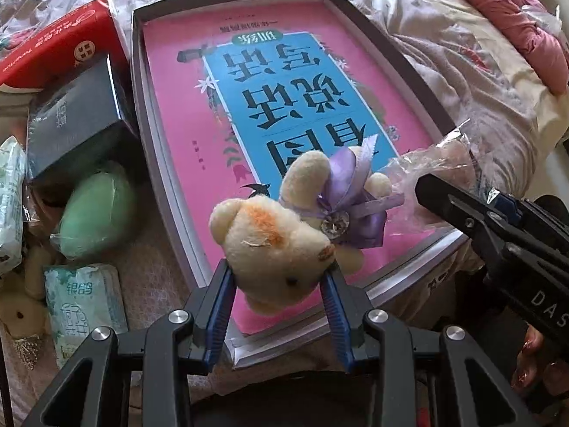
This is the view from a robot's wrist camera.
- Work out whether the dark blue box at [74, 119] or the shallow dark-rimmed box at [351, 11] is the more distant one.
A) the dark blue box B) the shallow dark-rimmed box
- B) the shallow dark-rimmed box
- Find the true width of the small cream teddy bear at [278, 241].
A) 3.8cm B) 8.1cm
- A) 3.8cm
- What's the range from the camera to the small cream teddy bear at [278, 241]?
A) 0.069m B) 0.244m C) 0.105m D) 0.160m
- C) 0.105m
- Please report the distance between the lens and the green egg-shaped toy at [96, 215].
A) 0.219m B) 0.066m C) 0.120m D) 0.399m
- C) 0.120m
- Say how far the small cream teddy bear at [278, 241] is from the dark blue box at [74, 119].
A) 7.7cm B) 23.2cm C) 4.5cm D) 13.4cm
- D) 13.4cm
